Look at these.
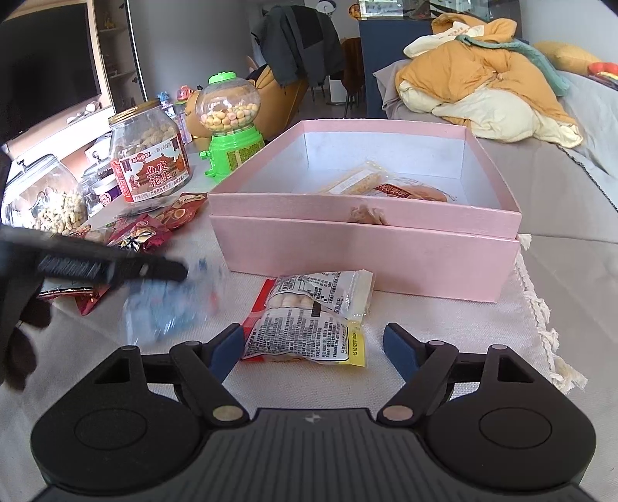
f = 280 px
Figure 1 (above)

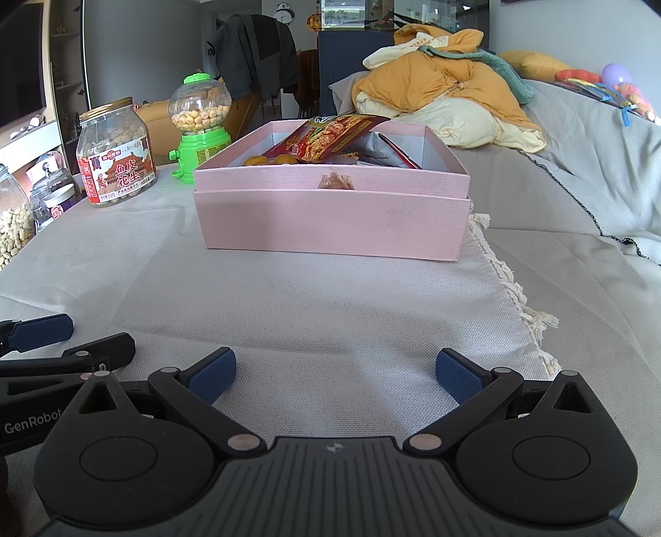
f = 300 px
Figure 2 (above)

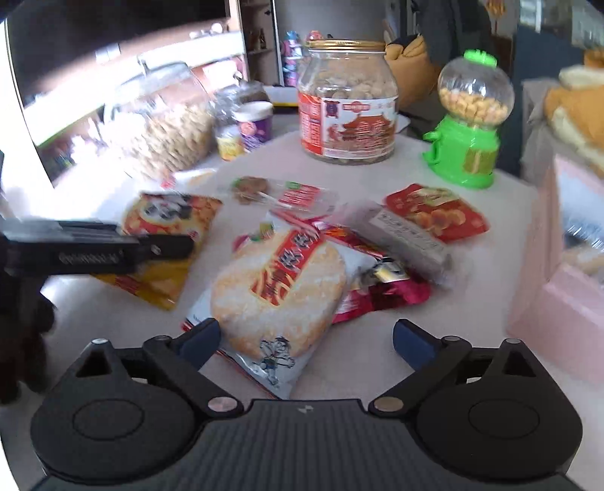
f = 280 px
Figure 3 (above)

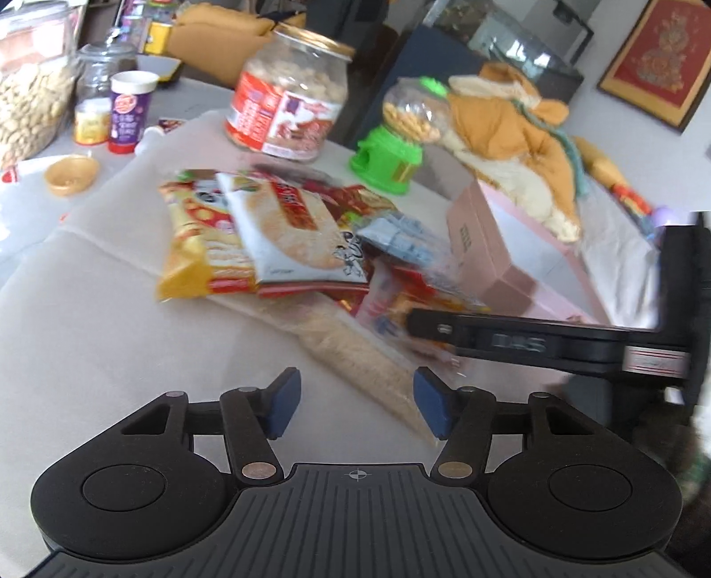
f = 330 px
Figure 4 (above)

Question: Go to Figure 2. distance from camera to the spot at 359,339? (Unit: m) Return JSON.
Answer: {"estimate_m": 0.160}

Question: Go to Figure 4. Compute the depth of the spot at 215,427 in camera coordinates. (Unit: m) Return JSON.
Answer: {"estimate_m": 0.084}

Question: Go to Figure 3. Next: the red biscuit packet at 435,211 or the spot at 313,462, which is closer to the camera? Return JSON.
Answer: {"estimate": "spot at 313,462"}

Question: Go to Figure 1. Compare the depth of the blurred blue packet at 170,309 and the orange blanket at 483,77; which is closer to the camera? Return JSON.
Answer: {"estimate": "blurred blue packet"}

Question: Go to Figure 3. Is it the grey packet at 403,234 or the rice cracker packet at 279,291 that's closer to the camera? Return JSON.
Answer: {"estimate": "rice cracker packet"}

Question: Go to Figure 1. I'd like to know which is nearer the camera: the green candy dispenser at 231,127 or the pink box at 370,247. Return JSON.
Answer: {"estimate": "pink box"}

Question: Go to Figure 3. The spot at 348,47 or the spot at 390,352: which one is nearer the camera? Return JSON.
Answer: {"estimate": "spot at 390,352"}

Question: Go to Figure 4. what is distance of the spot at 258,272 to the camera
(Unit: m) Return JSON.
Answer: {"estimate_m": 0.168}

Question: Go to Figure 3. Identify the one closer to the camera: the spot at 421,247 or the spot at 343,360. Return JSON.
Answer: {"estimate": "spot at 343,360"}

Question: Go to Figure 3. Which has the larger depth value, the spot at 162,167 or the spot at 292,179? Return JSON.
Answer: {"estimate": "spot at 162,167"}

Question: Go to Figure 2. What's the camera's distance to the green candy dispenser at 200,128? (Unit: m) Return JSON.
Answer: {"estimate_m": 0.330}

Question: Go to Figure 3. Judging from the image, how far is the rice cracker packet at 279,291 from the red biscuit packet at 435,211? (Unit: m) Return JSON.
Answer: {"estimate_m": 0.150}

